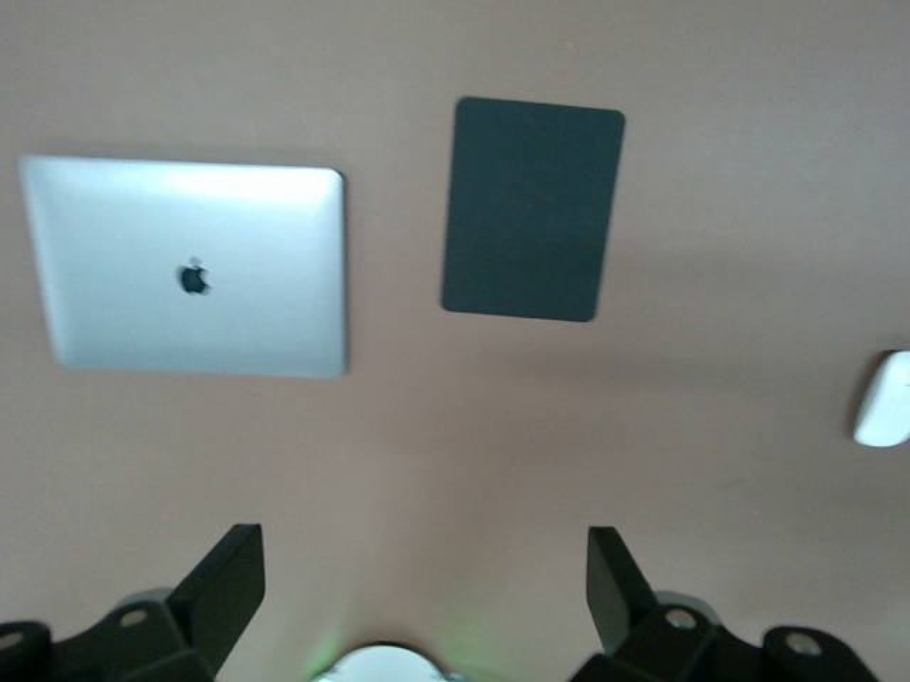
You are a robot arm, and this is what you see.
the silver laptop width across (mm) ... 214
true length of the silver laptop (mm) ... 312
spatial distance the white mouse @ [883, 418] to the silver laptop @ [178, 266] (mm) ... 766
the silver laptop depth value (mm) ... 554
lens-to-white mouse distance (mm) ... 597
